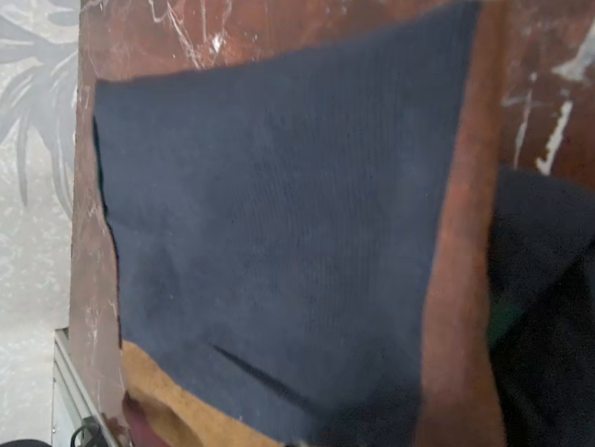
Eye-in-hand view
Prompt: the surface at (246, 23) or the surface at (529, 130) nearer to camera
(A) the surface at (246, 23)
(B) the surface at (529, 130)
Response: (B)

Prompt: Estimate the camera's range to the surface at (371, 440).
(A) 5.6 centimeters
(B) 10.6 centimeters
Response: (B)

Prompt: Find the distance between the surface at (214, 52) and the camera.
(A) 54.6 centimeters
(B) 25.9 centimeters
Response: (B)

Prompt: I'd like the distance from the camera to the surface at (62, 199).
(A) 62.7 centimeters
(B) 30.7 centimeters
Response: (A)

